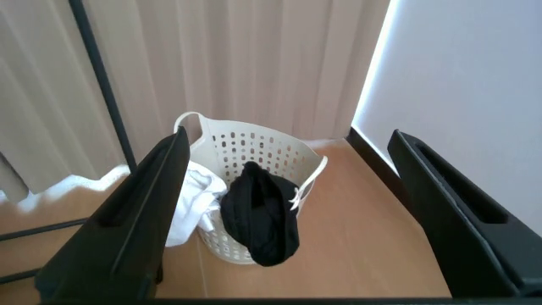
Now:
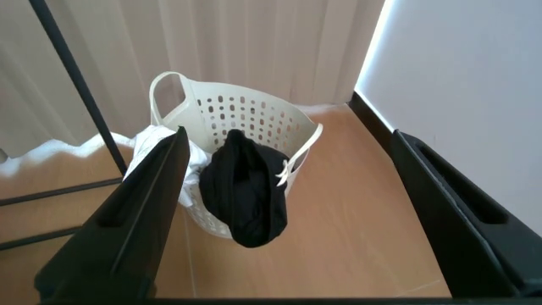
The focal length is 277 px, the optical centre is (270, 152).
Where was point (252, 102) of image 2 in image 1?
[261, 137]
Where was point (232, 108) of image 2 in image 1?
[243, 142]
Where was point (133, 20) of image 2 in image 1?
[157, 68]
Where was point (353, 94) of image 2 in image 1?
[350, 129]
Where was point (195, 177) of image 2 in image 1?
[216, 204]
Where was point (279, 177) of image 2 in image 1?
[291, 202]
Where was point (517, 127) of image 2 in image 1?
[496, 156]
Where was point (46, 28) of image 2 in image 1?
[97, 78]
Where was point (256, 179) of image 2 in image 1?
[270, 205]
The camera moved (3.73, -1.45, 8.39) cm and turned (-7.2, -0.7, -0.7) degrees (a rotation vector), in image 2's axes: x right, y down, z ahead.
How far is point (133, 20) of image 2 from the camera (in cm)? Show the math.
Same point in image 1: (157, 68)
Lens distortion: small
With the camera's turn undone = (157, 68) rotated by (7.2, 0.7, 0.7) degrees = (157, 27)
Parallax in x = 157 - 133 = 24 px
Pixels from centre = 157 - 270 = -113 px
Depth = (focal length · move right - pixels from centre · move ahead) / parallax = (277 · 3.73 - (-113) · 8.39) / 24 = (1033.21 - (-948.07)) / 24 = 1981.28 / 24 = 82.6 cm
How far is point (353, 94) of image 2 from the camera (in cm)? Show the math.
Same point in image 1: (350, 129)
Lens distortion: small
With the camera's turn undone = (350, 129) rotated by (7.2, 0.7, 0.7) degrees = (356, 94)
Parallax in x = 356 - 353 = 3 px, too small to triangulate
Depth by eye ≈ 130.0 cm
